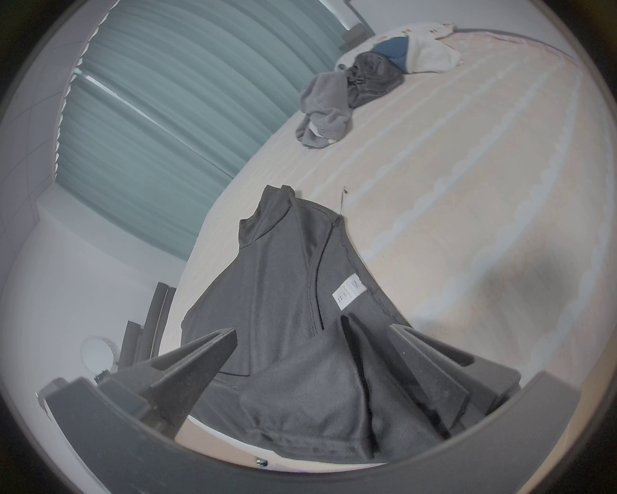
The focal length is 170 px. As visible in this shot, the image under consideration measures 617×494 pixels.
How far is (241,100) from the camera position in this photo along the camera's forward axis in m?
1.03

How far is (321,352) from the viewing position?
0.13 metres

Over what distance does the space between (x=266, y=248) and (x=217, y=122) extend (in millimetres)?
1529

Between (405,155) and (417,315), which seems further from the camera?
(405,155)

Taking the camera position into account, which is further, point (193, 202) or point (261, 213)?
point (193, 202)

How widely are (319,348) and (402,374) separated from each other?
2.87 inches

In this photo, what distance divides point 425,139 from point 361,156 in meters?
0.10

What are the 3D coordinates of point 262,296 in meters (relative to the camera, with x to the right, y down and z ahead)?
(-0.067, 0.072, 0.234)

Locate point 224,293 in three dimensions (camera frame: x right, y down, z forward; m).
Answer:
(-0.178, 0.098, 0.325)

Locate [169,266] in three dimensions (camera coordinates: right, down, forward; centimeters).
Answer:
(-203.9, 28.6, 201.1)

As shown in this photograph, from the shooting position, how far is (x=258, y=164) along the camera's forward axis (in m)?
0.80

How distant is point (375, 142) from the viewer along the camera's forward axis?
228 millimetres

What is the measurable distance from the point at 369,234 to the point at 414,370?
13.2 centimetres

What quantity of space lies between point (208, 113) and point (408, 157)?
1.65 m

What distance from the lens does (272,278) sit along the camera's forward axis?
239 mm

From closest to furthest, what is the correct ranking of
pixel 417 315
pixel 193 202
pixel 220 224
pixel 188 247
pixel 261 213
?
pixel 417 315 < pixel 261 213 < pixel 220 224 < pixel 193 202 < pixel 188 247

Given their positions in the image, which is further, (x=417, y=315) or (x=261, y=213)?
(x=261, y=213)

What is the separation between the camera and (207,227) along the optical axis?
3.284ft

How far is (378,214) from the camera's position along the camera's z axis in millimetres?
172

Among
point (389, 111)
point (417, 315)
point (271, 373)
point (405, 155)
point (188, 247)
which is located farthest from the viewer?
point (188, 247)

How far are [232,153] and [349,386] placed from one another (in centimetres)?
174.3

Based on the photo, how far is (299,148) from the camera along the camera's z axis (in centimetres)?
44.3

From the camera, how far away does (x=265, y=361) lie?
0.17 metres
